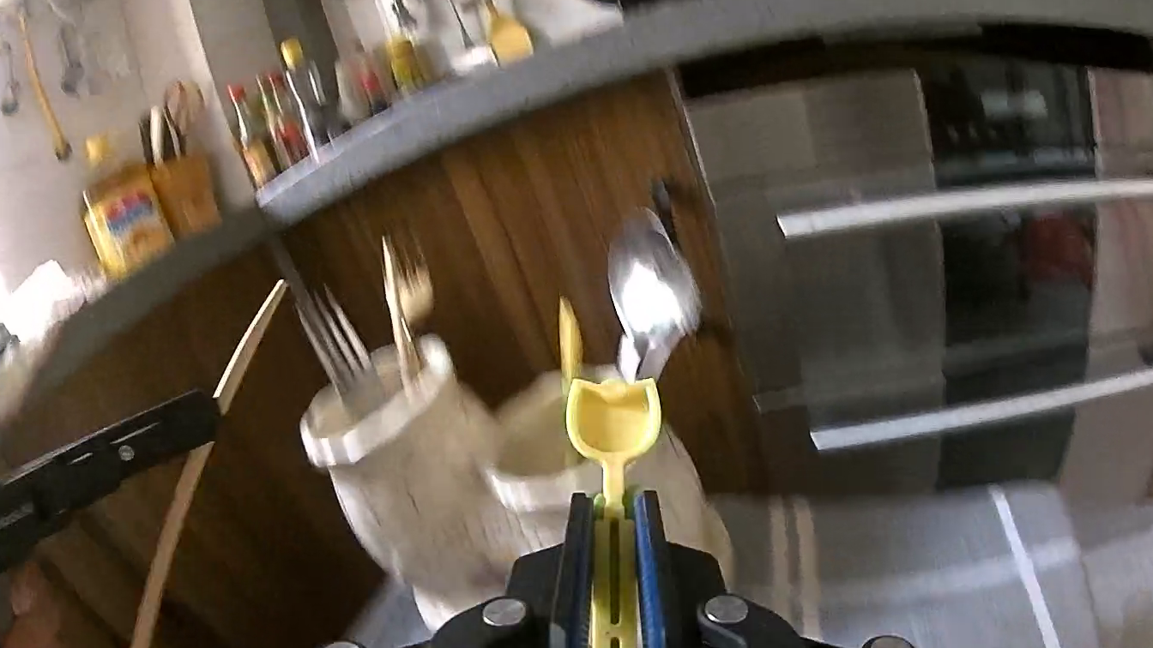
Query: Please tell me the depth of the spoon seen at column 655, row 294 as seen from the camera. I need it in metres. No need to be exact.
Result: 0.21
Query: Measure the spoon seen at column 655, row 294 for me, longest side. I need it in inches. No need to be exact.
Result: 3
